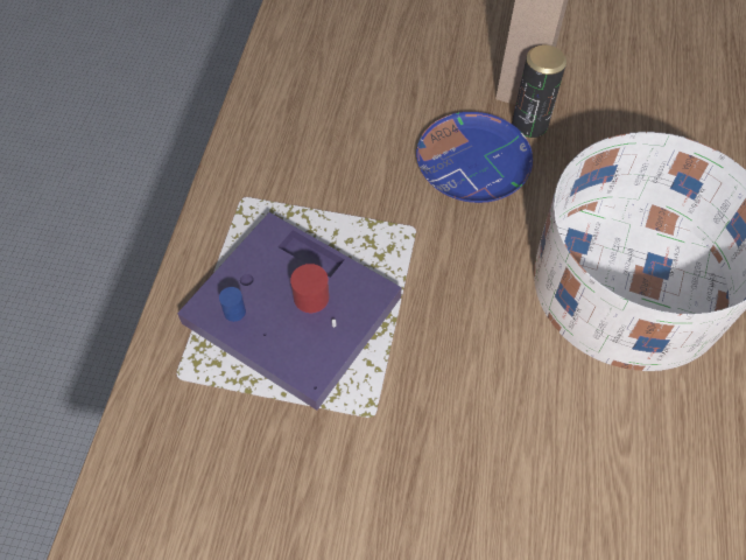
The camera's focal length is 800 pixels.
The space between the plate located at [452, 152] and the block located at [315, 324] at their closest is 16.3cm.
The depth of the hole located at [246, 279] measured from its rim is 0.9cm.
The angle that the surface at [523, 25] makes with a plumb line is 0 degrees.
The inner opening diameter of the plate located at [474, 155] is 16.0cm.
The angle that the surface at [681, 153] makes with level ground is 90 degrees.
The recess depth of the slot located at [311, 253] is 1.8cm.
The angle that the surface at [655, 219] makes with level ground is 1 degree.
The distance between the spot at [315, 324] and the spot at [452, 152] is 34.6cm.
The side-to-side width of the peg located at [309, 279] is 4.4cm.
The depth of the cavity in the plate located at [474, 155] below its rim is 1.3cm.
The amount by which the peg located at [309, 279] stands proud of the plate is 4.2cm.
